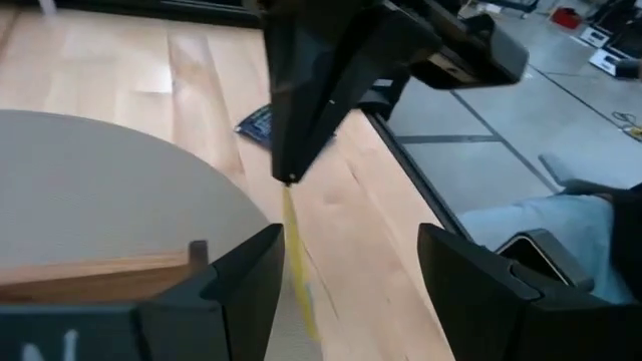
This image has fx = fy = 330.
> Can you tell how far the thin yellow strip is from the camera? I need it in inches. Answer in a sentence.
The photo places the thin yellow strip at a depth of 8.6 inches.
> Please report the left/right offset of the thin yellow strip from the gripper. I need it in inches. Answer in a sentence.
The left/right displacement of the thin yellow strip relative to the tool tip is 1.2 inches to the left.
> In the tool frame, what's the up-or-down component of the offset to the thin yellow strip from the tool axis? I need it in inches. Answer in a sentence.
Seen from the wrist camera, the thin yellow strip sits off the gripper axis vertically, at 2.4 inches down.
